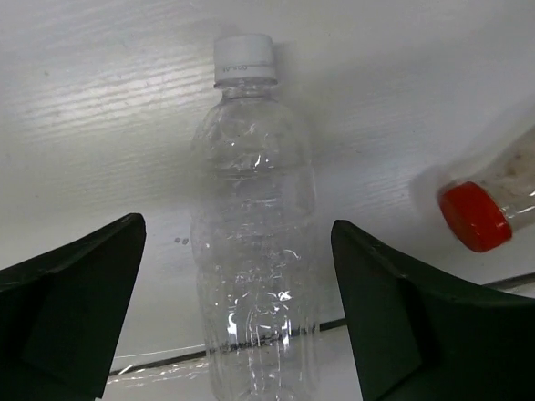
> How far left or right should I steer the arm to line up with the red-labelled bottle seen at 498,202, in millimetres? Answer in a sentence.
Laterally, the red-labelled bottle seen at 498,202 lies away from the gripper tips by 143 mm to the right.
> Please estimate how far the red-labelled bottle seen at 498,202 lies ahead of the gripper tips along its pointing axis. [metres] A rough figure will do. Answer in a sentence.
The red-labelled bottle seen at 498,202 lies ahead of the gripper tips, along the gripper axis, by 0.04 m.
